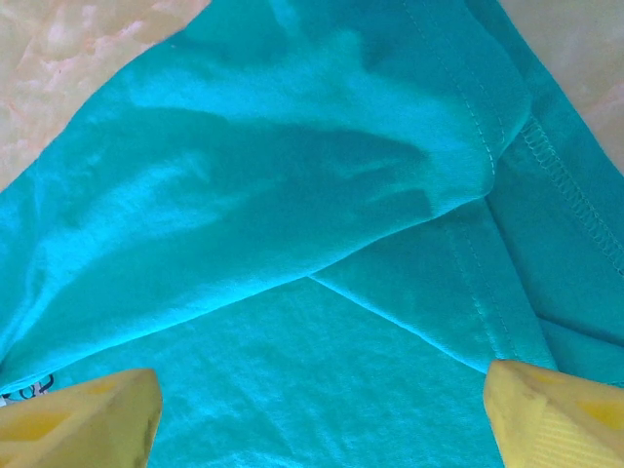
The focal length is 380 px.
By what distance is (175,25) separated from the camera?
185 mm

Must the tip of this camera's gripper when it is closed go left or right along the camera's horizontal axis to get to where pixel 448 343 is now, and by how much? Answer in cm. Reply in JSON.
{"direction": "right", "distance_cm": 4.7}

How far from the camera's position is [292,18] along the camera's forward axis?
13.9cm

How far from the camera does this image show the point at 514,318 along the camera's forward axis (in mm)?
130

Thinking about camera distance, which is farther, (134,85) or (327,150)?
(134,85)

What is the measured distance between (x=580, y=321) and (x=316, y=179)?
105mm

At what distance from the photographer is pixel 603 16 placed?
0.401 ft

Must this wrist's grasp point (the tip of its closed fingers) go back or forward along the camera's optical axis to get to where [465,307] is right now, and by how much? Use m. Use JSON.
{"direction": "forward", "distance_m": 0.043}

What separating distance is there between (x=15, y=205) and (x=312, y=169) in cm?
18.9

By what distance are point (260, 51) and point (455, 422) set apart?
0.161 m

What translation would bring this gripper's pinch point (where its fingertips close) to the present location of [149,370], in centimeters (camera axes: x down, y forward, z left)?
(-0.4, -0.2, 4.2)

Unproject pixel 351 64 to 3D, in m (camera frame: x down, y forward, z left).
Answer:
(-0.059, 0.131, -0.013)

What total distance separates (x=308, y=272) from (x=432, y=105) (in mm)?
77

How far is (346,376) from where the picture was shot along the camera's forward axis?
15.6cm

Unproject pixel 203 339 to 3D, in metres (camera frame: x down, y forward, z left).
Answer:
(0.050, 0.182, 0.054)

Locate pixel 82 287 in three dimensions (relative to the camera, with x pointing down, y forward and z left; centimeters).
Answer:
(2.8, 20.3, 12.5)

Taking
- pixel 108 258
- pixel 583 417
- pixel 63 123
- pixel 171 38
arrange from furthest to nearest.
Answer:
1. pixel 63 123
2. pixel 108 258
3. pixel 171 38
4. pixel 583 417

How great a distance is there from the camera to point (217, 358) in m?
0.179

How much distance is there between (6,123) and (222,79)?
17.2cm

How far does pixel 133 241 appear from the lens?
18.8 cm

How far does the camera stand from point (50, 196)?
0.201m

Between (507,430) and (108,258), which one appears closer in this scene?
(507,430)

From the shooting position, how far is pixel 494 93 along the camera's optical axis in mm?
115

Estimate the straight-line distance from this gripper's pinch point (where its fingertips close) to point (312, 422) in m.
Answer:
0.082

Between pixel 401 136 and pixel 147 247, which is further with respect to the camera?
pixel 147 247

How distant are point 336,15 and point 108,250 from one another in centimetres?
15.4

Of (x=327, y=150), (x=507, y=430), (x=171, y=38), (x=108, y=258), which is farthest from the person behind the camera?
(x=108, y=258)
